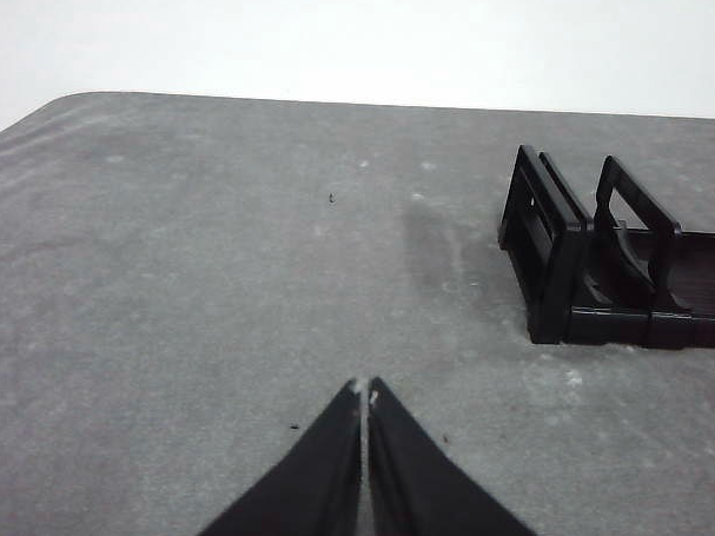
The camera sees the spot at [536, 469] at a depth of 241 millimeters.
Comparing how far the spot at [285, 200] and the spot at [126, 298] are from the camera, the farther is the spot at [285, 200].
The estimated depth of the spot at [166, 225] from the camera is 415 millimeters.
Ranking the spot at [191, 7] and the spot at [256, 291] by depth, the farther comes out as the spot at [191, 7].
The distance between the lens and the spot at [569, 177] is 525 millimeters.
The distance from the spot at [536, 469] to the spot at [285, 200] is 301 millimeters.
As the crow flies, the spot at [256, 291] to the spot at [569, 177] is 343 millimeters.
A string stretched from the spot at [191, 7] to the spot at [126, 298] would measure 464 millimeters.
